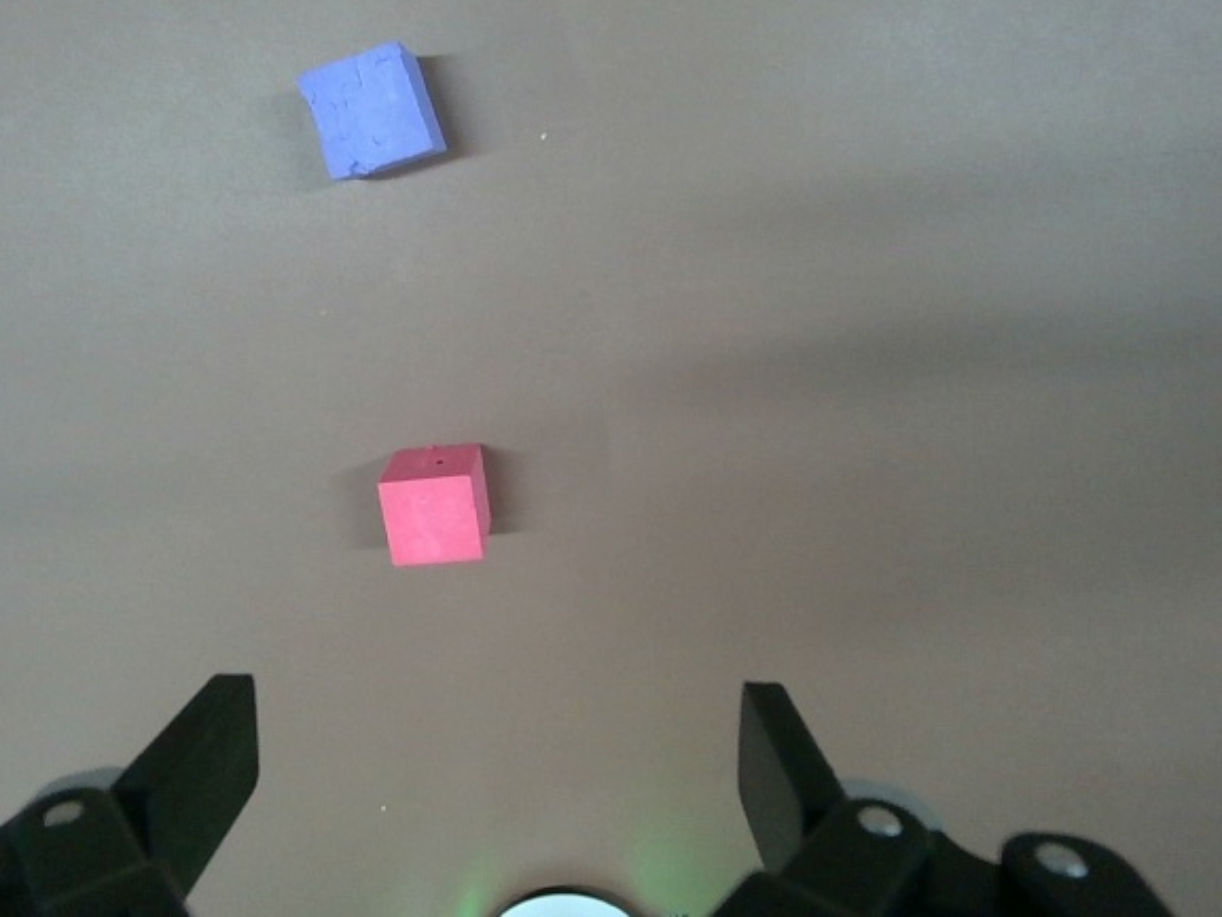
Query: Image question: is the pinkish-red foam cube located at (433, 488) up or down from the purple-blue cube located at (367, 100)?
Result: down
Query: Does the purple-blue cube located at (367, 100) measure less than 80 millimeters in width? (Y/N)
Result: Y
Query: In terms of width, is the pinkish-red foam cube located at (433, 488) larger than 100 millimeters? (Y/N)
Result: N
